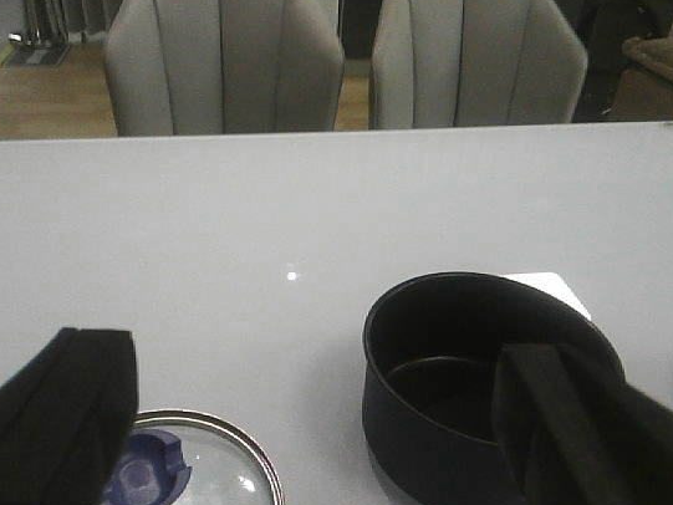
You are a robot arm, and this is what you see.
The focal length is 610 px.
Operator: Point 8,335 is how far from the camera, in m? Tell me briefly.
Robot: Its depth is about 0.53 m.
Operator: Which of point 608,279 and point 380,100 is the camera farther from? Tell me briefly.
Robot: Point 380,100 sits farther back.
Operator: Is point 194,36 or point 76,258 the nearer one? Tell me briefly.
Robot: Closer: point 76,258
Operator: Estimate how far from the lens point 304,70 is. Answer in m. Tell me briefly.
Robot: Its depth is about 1.30 m.
Operator: How far from point 194,36 is point 8,335, in m? Tell me briefly.
Robot: About 0.93 m.
